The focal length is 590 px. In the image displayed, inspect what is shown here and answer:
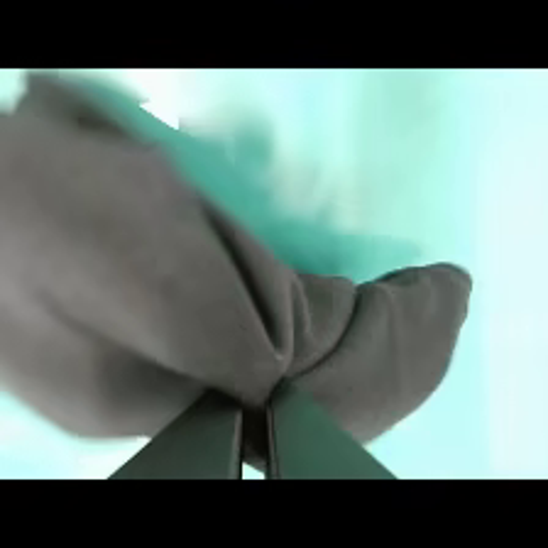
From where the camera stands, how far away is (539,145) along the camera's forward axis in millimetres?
327

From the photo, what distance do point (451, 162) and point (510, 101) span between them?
0.04m

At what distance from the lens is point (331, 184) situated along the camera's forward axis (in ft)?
1.09

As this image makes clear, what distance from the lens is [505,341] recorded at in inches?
14.15

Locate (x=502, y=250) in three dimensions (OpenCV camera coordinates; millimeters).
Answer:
(145, -19, 344)

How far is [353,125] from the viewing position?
32.5 centimetres

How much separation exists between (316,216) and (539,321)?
152 mm

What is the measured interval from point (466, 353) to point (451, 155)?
0.12 m

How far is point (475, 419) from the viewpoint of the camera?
1.202ft

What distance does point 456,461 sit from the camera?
0.37m

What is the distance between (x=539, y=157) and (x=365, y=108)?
0.10 m

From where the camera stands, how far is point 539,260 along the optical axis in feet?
1.13

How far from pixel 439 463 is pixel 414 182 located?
0.18 metres

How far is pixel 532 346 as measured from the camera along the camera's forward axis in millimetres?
361

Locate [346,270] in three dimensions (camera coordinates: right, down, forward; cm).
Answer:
(5.3, -0.8, 34.2)

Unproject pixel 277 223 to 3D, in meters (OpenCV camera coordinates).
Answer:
(0.013, -0.034, 0.335)

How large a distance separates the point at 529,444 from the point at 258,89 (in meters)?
0.27

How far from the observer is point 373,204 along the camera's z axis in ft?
1.10
